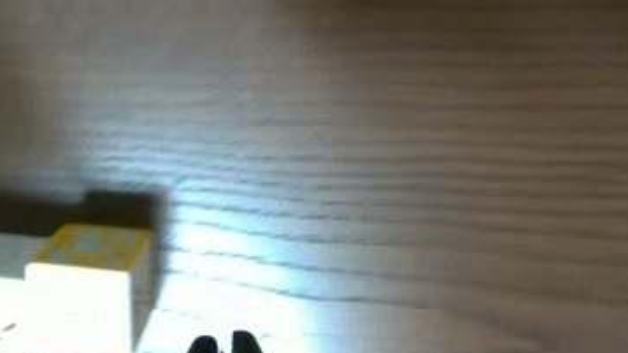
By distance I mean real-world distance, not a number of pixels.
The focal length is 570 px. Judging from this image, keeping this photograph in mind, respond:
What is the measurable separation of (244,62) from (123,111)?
0.040 metres

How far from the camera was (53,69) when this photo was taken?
0.532 ft

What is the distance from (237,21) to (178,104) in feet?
0.098

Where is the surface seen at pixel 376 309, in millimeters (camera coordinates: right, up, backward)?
(19, -43, -189)

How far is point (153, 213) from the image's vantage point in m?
0.177

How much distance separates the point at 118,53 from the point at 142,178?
3.9cm

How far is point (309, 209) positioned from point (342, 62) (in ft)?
0.150

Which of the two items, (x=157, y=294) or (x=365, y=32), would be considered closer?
(x=365, y=32)

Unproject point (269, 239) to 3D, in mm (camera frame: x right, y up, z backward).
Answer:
(-15, -20, -181)

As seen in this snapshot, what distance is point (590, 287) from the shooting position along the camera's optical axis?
18.8 centimetres

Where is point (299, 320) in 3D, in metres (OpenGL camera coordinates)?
(-0.006, -0.047, -0.190)

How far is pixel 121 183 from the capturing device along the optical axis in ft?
0.570

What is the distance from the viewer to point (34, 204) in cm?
17.5

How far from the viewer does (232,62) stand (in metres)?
0.164

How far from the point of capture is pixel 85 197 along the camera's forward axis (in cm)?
17.5

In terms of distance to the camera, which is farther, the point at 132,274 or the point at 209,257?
the point at 209,257

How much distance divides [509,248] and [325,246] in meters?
0.055

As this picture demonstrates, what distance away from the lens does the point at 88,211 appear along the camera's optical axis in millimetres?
176

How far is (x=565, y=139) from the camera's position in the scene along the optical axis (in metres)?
0.173

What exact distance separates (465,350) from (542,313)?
0.026 meters
